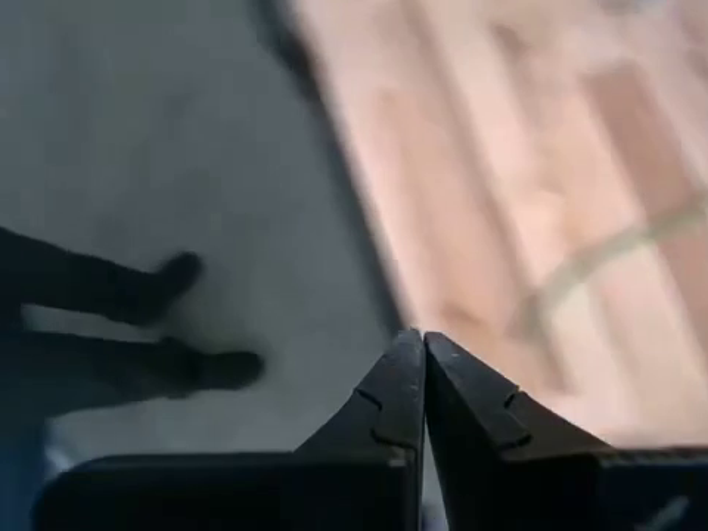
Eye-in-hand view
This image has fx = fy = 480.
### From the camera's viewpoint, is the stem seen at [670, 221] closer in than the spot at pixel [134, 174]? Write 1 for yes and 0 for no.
1

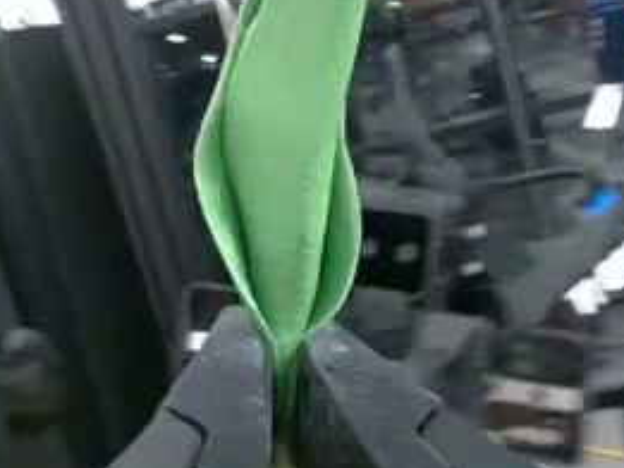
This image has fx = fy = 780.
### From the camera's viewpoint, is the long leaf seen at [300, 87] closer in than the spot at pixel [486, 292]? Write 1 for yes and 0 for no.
1

